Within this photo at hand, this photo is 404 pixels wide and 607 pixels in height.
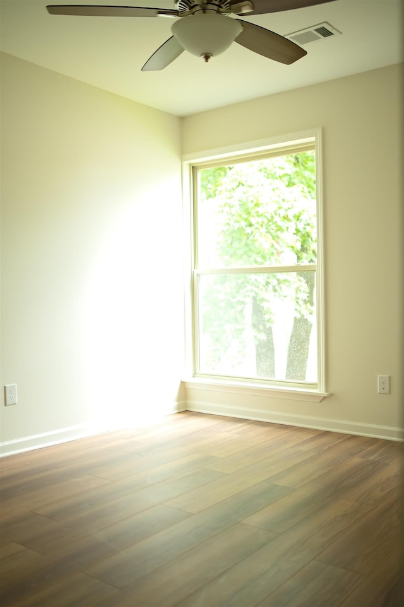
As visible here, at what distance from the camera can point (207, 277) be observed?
4809 mm

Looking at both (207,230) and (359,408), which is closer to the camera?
(359,408)

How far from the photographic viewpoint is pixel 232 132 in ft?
14.8

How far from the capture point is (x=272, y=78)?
392 cm

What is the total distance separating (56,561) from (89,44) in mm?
2742

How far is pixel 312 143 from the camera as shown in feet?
13.7

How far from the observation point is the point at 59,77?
12.4ft

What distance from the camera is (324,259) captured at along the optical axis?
4039 millimetres

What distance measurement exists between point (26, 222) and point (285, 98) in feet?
6.87

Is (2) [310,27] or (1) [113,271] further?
(1) [113,271]

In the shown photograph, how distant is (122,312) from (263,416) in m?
1.34

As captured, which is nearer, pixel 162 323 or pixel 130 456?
pixel 130 456

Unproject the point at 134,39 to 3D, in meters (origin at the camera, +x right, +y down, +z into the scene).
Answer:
(-0.38, -1.49, 3.20)

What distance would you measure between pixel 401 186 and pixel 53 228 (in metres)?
2.30

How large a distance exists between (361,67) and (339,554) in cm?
303

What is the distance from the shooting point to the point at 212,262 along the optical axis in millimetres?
4785

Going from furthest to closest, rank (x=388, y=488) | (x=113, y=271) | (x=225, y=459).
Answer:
(x=113, y=271) → (x=225, y=459) → (x=388, y=488)

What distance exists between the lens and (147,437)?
390 centimetres

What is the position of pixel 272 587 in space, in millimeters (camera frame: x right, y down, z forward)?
(234, 946, 1890)

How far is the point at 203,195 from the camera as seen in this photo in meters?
4.88

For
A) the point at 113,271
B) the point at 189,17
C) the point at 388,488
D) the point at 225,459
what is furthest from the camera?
the point at 113,271

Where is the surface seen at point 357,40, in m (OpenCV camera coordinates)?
(0.90, -1.53, 3.30)

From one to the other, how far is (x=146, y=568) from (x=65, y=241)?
7.84ft
